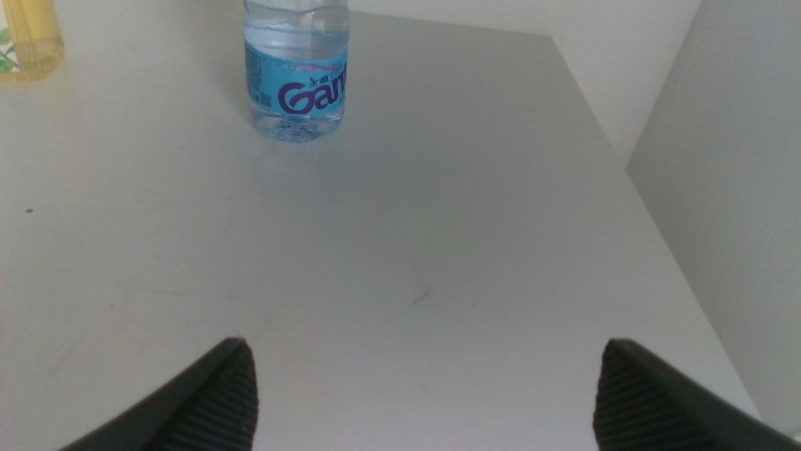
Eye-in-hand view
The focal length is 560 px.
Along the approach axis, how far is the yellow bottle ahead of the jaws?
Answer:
about 12.5 inches
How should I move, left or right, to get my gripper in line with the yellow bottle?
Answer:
left
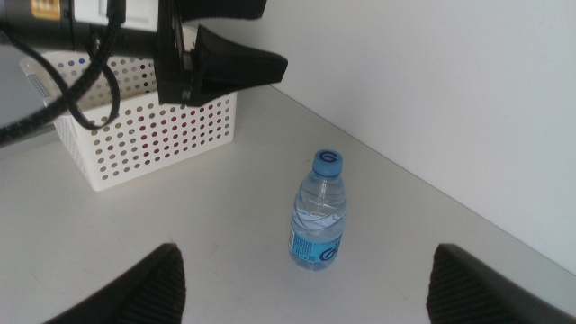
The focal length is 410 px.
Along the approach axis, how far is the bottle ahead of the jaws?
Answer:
about 12.2 inches
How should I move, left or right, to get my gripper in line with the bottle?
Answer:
right
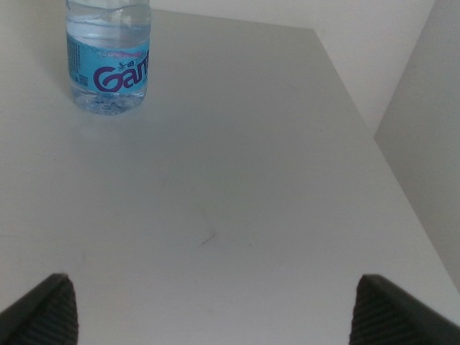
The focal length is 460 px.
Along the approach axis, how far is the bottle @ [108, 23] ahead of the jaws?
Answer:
about 10.3 inches
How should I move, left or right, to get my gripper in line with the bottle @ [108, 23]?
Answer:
left
